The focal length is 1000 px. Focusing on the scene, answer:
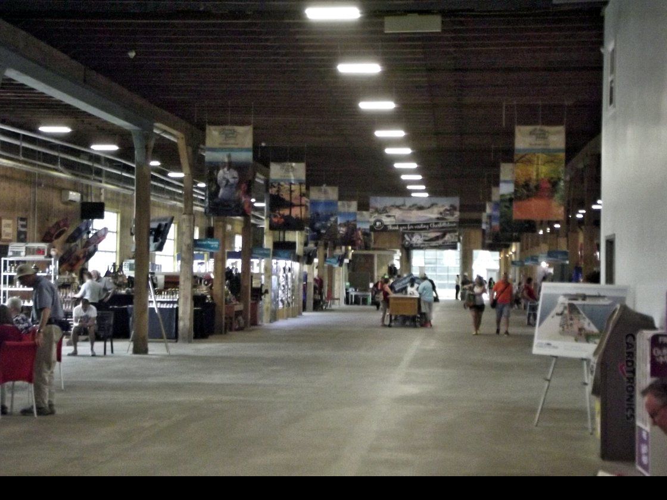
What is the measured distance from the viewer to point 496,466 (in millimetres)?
8486

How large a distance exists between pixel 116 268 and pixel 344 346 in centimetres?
917

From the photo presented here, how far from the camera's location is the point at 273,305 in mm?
32510

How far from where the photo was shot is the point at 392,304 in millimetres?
29945

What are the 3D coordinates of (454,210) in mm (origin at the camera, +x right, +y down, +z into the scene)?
(3983, -1301, 32763)

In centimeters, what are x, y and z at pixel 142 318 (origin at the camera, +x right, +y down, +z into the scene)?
(-377, 136, 1967)

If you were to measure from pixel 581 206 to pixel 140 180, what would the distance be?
18.7 metres

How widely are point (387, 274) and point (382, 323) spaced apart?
84.0 feet

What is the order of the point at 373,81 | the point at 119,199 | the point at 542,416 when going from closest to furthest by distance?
the point at 542,416 < the point at 373,81 < the point at 119,199

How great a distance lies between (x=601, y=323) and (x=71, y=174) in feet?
70.6

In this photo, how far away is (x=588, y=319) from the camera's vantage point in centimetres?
1041

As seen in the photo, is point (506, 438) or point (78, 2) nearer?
point (506, 438)

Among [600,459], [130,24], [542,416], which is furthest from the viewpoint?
[130,24]

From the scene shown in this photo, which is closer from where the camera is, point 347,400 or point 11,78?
point 347,400

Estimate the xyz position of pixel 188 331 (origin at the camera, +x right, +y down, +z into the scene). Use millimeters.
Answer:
(-3280, 1839, 22578)

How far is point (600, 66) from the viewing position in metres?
16.1

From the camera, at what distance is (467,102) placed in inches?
773

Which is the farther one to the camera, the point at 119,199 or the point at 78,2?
the point at 119,199

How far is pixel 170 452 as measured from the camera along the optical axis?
8.97 metres

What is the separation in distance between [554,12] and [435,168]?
701 inches

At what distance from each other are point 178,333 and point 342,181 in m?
13.8

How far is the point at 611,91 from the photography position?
13.0 metres

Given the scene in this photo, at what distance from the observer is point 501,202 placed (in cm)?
2158
